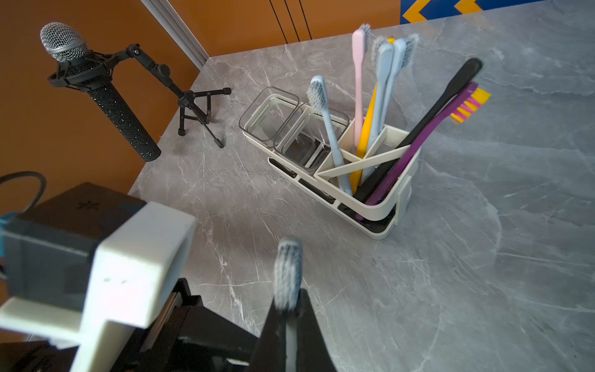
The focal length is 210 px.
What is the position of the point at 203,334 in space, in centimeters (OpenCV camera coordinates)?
(-4.7, 7.7, 11.2)

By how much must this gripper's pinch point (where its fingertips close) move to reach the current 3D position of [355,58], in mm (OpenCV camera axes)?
(54, -148, 82)

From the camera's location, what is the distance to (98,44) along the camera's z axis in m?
0.51

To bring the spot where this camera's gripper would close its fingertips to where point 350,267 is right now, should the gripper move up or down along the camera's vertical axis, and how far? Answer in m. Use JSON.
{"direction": "down", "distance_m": 0.053}

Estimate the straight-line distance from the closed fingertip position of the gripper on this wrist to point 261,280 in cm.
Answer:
23.7

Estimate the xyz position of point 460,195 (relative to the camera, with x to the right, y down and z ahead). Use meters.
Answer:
(0.209, 0.016, 0.256)

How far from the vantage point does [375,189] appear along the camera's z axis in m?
0.23

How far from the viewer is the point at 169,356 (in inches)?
3.99

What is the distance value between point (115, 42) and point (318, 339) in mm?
755

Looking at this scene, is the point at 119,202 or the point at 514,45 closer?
the point at 119,202

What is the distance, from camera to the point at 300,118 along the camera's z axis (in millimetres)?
276

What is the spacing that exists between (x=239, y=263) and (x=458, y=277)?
28.9 cm

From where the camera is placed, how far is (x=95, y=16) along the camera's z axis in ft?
1.61

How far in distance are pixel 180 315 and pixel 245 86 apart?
0.52 meters

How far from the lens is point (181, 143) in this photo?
54.8 centimetres

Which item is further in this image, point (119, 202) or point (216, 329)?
point (216, 329)

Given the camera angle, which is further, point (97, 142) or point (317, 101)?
point (97, 142)

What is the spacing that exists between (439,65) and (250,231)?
0.40 m

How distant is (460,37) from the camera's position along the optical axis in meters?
0.35

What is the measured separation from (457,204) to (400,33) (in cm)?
32.8

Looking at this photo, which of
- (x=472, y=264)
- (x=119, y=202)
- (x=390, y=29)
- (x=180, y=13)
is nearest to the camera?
(x=119, y=202)

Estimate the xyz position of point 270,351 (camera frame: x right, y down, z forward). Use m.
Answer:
(-0.006, 0.048, 0.063)

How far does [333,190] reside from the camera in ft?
0.67

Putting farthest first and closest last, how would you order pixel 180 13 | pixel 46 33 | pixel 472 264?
pixel 180 13, pixel 46 33, pixel 472 264

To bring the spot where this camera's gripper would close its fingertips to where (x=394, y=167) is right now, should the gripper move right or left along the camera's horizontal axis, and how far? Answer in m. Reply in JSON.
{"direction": "right", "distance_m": 0.101}

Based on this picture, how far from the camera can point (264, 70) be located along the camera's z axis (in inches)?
21.02

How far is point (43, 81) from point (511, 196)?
0.82 metres
